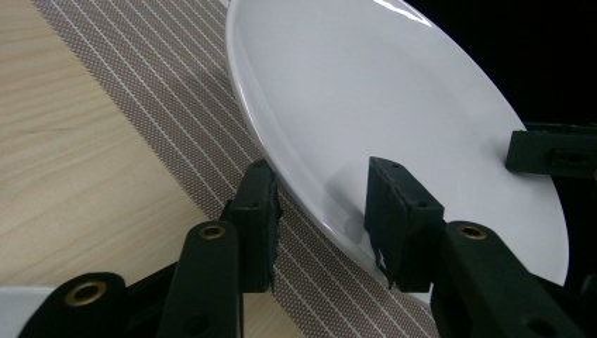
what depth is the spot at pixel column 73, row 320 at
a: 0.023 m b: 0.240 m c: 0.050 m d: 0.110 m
c

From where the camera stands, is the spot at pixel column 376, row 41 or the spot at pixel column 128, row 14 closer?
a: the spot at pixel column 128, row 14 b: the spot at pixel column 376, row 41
b

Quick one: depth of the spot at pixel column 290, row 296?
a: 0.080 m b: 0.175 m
b

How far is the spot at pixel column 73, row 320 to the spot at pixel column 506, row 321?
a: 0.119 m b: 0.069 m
b

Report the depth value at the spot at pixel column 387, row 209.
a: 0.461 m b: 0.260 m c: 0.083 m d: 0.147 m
c

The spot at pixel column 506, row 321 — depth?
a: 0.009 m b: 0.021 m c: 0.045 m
c

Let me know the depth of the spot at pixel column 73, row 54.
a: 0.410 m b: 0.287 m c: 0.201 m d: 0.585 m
c

